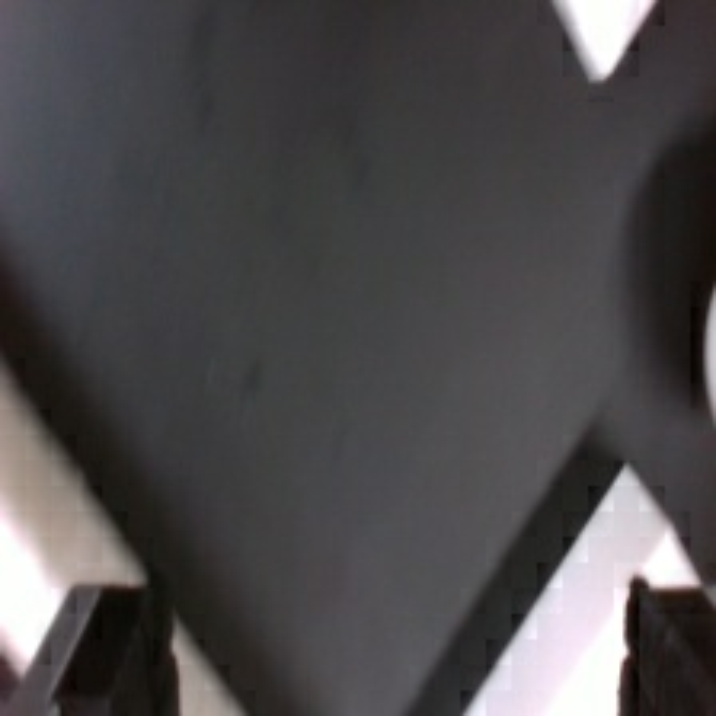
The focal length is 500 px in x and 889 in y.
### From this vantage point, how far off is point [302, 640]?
20.9 centimeters

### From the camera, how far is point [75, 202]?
17.9 centimeters

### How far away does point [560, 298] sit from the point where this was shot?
19.0 centimeters

